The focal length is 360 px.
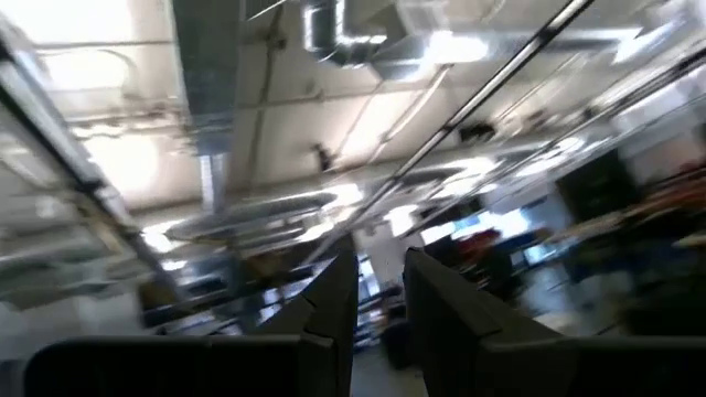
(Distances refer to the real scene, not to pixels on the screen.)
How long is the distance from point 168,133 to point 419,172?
311.8 cm

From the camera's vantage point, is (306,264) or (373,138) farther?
(306,264)

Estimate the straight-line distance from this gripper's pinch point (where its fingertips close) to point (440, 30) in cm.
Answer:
248.5

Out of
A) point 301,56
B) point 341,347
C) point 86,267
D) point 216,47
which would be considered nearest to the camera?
point 341,347

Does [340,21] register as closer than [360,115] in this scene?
Yes

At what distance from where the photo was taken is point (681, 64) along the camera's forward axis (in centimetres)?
340.0

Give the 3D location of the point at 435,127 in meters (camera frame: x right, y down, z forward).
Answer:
(0.989, -0.858, 4.197)

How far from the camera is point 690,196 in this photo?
7.890 ft

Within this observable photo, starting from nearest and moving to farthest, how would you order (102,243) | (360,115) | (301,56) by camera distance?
1. (301,56)
2. (360,115)
3. (102,243)

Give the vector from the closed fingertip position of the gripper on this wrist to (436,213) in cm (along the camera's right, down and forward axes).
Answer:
(126.4, 17.4, 523.8)

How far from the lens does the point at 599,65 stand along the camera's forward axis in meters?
3.734

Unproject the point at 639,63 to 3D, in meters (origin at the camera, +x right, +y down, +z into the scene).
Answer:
(3.009, -1.430, 3.694)

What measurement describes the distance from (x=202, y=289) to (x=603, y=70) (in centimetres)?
538.8

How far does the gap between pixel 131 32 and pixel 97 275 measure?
11.438 feet

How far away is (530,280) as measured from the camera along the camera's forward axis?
4.327 metres

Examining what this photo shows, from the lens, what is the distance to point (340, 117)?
349.2 cm

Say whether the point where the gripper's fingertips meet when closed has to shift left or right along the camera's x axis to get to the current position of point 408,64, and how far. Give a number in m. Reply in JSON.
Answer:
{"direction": "right", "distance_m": 0.391}

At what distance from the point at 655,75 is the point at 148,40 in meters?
4.578

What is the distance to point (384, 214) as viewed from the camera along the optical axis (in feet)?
17.742

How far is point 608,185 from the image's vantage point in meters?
2.586

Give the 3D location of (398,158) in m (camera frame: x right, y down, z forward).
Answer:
(0.627, -0.553, 4.695)

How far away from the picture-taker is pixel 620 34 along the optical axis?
291.7 centimetres

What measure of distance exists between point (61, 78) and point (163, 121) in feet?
2.257

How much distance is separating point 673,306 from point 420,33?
6.624ft

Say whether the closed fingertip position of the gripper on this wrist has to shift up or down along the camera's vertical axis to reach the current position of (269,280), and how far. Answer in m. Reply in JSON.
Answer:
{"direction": "down", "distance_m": 0.336}

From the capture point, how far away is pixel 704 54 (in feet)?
10.513

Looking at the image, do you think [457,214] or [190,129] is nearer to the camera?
[190,129]
